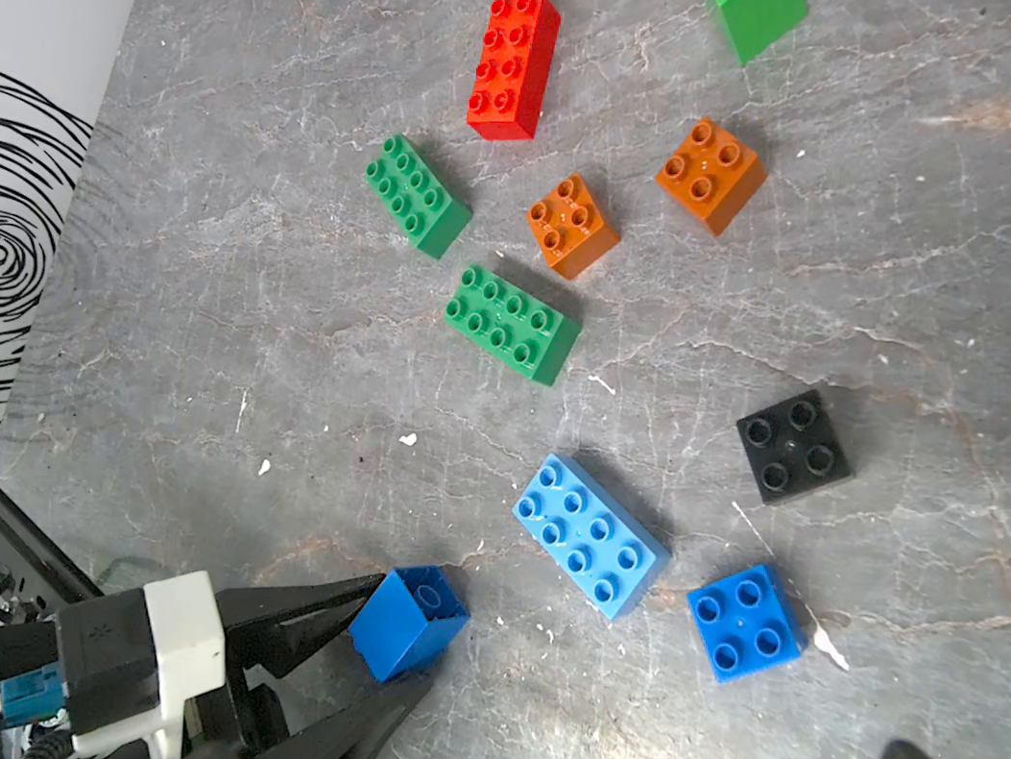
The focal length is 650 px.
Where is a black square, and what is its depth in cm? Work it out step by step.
Pixel: (795, 442)
Edge pixels: (749, 463), (835, 431)
Size in pixels = sqrt((835 - 749)^2 + (463 - 431)^2) = 92 px
Real size ≈ 3.2 cm
Depth = focal length * real size / size in pixels = 650 * 3.2 / 92 = 22.6 cm
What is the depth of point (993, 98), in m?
0.24
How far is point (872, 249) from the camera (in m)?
0.25
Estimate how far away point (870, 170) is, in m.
0.26
